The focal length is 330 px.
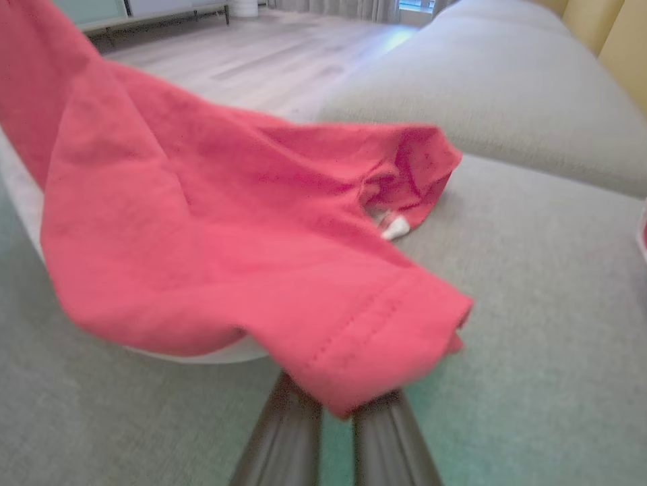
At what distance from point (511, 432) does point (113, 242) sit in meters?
0.169

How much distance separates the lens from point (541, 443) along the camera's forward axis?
12.1 centimetres

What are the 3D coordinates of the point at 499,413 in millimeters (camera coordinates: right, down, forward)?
(73, 71, 129)

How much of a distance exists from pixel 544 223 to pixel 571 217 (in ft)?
0.098

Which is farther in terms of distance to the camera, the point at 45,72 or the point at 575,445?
the point at 45,72

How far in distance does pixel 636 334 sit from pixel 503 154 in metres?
0.348

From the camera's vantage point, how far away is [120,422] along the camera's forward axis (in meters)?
0.127

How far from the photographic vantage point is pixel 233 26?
105.75 inches

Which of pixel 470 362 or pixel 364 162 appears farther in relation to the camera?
pixel 364 162

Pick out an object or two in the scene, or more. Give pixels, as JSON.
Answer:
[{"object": "hem", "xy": [373, 337]}]

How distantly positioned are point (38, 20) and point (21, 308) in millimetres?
139

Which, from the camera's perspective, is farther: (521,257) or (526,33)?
(526,33)

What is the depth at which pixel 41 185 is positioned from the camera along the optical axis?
146 millimetres

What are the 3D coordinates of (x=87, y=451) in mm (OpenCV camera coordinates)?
(-90, 79, 120)

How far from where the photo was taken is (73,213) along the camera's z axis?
0.413 ft

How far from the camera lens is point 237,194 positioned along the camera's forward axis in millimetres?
176

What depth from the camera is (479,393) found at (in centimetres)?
13.5

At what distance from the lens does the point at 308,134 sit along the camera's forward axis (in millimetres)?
191
